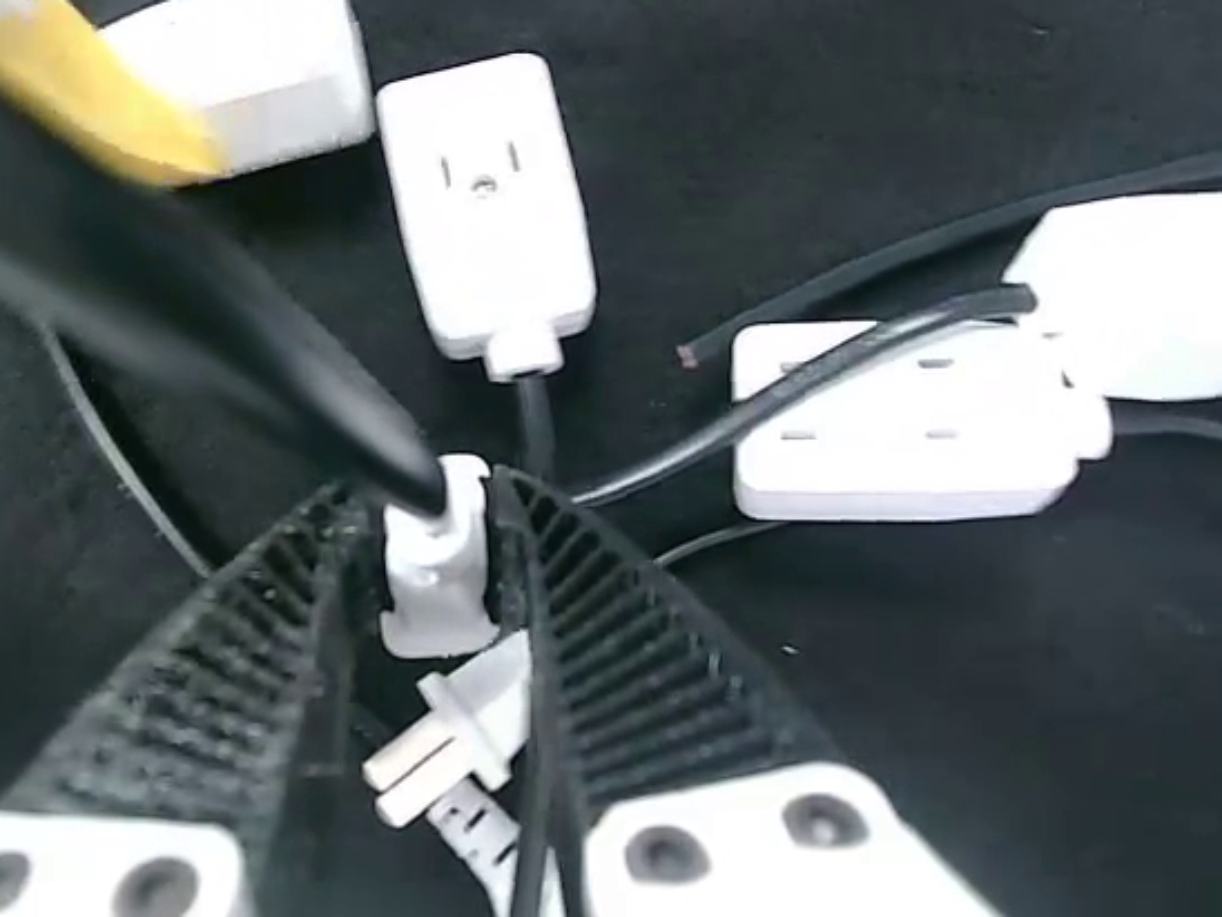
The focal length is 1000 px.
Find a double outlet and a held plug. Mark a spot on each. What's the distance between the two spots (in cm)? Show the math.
Double outlet: at (910, 422), depth ≈ 15.5 cm
Held plug: at (435, 565), depth ≈ 12.5 cm
Gap in the image plane ≈ 7.2 cm
Depth gap = 15.5 - 12.5 = 3.0 cm
Total distance = √(gap in the image plane² + depth gap²) = √(7.2² + 3.0²) = 7.8 cm
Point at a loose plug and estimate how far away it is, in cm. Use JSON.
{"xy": [458, 724], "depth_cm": 15.8}
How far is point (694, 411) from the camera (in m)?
0.179
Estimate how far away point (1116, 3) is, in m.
0.190
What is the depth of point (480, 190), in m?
0.165
